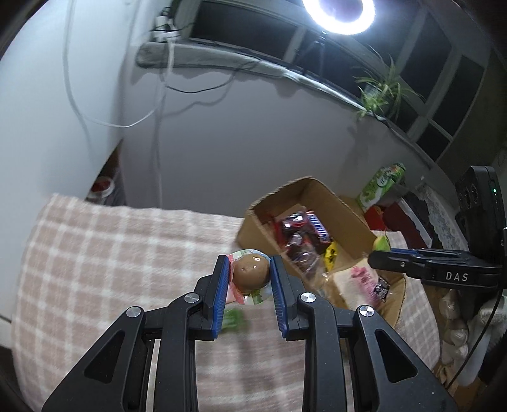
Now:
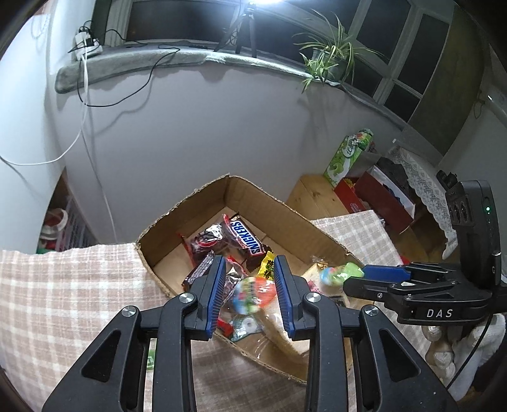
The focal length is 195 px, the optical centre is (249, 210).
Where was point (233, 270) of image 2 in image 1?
[309, 251]
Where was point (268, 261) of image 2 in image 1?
[332, 250]
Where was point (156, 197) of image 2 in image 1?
[204, 189]
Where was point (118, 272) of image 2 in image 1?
[206, 236]
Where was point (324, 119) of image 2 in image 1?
[367, 148]
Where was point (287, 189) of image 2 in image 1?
hidden
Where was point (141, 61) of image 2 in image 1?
[227, 61]
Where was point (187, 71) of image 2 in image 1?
[264, 81]
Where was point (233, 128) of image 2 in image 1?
[291, 141]
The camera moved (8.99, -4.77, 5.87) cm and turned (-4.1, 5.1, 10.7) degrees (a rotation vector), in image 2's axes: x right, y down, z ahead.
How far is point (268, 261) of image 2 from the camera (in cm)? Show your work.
Same point in image 1: (332, 250)
Lens distortion: too large to triangulate
Estimated depth ≈ 24.7 cm
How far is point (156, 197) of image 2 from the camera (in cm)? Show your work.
Same point in image 1: (204, 189)
Lens distortion: too large to triangulate
Estimated depth ≈ 67.5 cm
